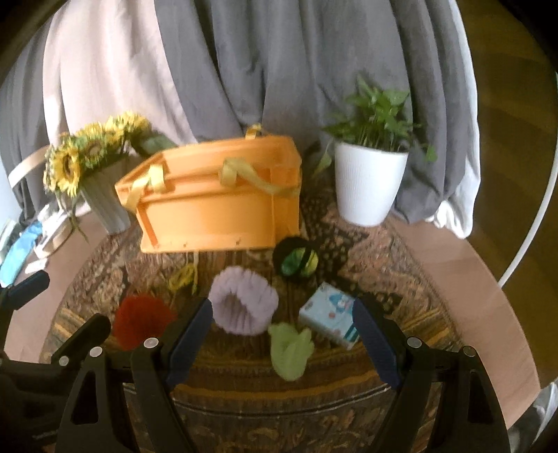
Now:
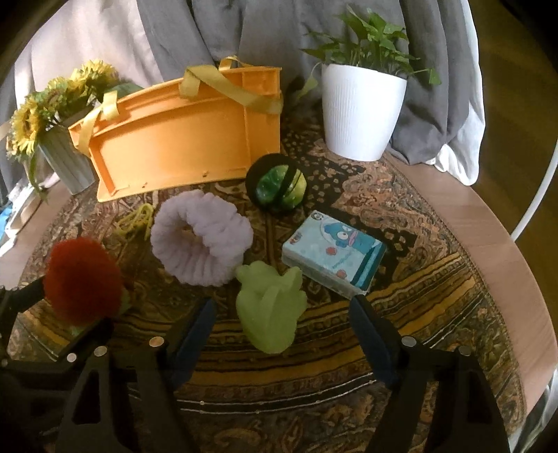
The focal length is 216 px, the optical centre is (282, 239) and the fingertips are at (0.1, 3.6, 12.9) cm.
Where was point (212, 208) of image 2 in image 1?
[252, 285]
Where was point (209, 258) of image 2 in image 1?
[247, 317]
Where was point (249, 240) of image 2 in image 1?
[276, 305]
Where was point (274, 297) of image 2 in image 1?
[293, 349]
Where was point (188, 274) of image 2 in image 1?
[233, 327]
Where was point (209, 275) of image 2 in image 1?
[247, 328]
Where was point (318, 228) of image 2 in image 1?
[324, 298]
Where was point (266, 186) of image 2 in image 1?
[288, 264]
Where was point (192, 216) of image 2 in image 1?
[240, 293]
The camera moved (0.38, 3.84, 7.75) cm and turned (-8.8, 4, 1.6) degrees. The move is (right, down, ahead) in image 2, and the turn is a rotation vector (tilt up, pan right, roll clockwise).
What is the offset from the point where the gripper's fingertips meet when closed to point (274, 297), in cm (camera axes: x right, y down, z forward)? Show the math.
Match in image 1: (293, 349)
Lens distortion: too large to triangulate
Depth by eye ~ 11.3 cm
Right of the camera = (x - centre x) * depth / focal length = (274 - 282) * 11.3 / 216 = -0.4 cm
Down from the camera = (y - centre y) * depth / focal length = (297 - 239) * 11.3 / 216 = 3.0 cm
Offset = (right, down, depth) - fingertips = (-0.4, 3.0, 11.3) - (0.1, 3.6, 12.9) = (-0.5, -0.6, -1.6) cm
Between the fingers? yes
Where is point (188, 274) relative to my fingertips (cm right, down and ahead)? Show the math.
Match in image 1: (233, 327)
Lens distortion: small
Without the rotation = (233, 327) rotated by (8.8, -4, -1.6) degrees = (222, 293)
Shift in x = 222 - 188 = 34 px
Pixels from centre = 222 - 282 = -60 px
Depth = (focal length * move right - pixels from centre * move ahead) / shift = (216 * 0.38 - (-60) * 7.75) / 34 = (82.08 - (-465)) / 34 = 547.08 / 34 = 16.1 cm
Right of the camera ~ -7.6 cm
Down from the camera ~ 2.9 cm
Offset = (right, down, depth) - fingertips = (-7.6, 2.9, 16.1) - (0.1, 3.6, 12.9) = (-7.7, -0.7, 3.2) cm
Between the fingers? no
